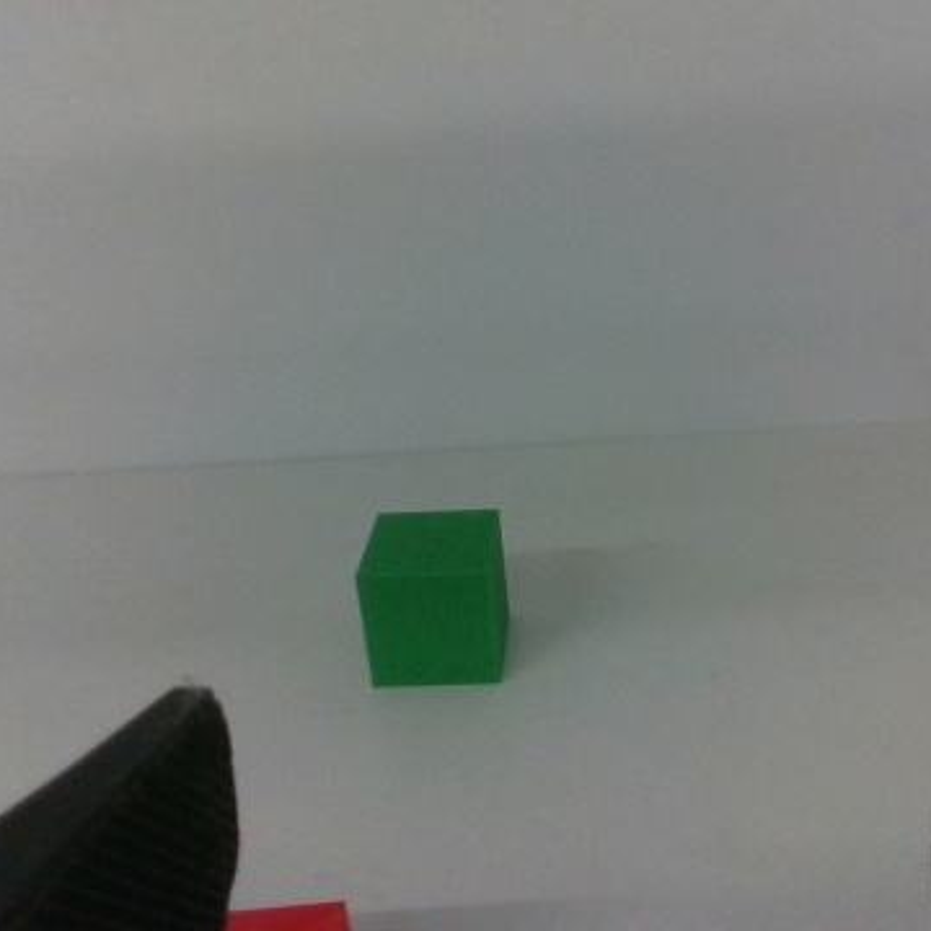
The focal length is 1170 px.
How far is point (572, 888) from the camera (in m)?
0.353
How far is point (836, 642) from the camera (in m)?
0.463
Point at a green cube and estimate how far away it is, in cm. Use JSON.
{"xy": [430, 601], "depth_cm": 43.5}
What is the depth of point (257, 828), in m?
0.387
